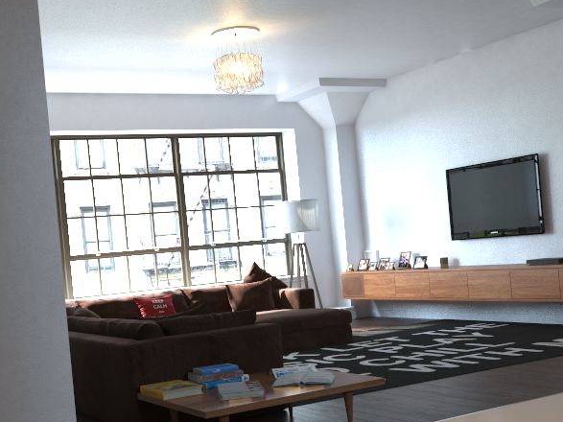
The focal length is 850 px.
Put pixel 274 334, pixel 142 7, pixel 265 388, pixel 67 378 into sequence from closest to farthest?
pixel 67 378 → pixel 265 388 → pixel 274 334 → pixel 142 7

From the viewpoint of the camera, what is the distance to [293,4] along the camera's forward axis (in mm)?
7084

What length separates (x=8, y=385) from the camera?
2471mm

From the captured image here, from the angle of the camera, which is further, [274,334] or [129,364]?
[274,334]

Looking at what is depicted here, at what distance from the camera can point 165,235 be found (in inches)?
415

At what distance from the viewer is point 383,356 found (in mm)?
7373

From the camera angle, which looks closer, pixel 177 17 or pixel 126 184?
pixel 177 17

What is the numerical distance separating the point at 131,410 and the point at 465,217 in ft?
19.0

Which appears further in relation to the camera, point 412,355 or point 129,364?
point 412,355

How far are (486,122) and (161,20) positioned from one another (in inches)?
159

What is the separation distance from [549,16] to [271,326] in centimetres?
483

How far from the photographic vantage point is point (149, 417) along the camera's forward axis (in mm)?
4789

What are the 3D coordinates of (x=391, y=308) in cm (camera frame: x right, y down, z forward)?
(141, 125, 1096)

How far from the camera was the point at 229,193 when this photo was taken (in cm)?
1109

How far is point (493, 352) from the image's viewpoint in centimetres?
709

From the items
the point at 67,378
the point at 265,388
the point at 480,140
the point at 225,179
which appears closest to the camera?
the point at 67,378

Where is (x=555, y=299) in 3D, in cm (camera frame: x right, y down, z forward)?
(259, 85, 822)

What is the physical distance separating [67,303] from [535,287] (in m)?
4.66

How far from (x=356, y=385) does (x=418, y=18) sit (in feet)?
14.7

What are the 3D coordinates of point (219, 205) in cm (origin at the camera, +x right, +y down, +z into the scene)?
(-81, -7, 1099)

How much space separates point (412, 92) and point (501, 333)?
3399 mm

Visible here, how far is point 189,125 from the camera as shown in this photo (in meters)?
10.5

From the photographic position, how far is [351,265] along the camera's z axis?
11003 millimetres
